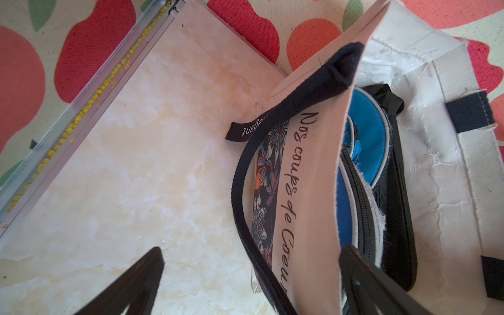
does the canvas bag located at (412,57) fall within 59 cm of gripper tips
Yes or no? Yes
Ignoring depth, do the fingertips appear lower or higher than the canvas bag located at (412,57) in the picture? Lower
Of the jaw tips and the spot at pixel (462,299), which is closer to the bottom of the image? The spot at pixel (462,299)
